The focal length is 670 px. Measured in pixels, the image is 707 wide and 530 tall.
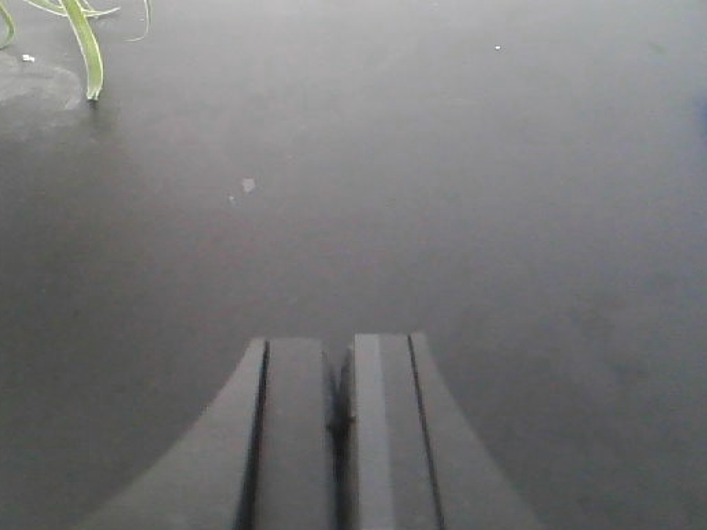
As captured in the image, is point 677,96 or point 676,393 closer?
point 676,393

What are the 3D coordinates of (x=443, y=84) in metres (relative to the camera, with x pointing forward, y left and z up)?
(0.504, -0.068, 0.137)

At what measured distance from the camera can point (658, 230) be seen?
36.1 centimetres

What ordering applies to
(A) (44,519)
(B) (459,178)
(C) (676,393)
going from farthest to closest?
(B) (459,178) → (C) (676,393) → (A) (44,519)

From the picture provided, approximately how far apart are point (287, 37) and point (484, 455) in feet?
1.799

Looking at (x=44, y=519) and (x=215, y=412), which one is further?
(x=44, y=519)

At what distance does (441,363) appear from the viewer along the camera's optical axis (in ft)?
0.961

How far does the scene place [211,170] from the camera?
417 millimetres

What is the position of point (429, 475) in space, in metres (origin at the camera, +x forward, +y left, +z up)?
(0.085, -0.009, -0.026)

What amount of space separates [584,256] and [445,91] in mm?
201

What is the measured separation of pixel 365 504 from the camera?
3.20 inches

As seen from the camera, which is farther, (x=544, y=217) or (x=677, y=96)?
(x=677, y=96)

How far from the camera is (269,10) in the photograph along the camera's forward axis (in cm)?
63.4

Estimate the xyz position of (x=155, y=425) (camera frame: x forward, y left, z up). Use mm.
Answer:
(271, 78, -63)

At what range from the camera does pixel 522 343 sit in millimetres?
301

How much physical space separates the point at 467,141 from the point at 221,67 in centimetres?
22.2

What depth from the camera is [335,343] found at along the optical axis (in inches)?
11.98

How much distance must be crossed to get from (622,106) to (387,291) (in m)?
0.254

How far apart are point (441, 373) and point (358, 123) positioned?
224 mm

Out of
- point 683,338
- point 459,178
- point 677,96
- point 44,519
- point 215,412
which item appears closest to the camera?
point 215,412

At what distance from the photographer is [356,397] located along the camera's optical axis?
0.326ft

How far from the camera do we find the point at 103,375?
290mm

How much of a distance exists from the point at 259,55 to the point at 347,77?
3.47 inches
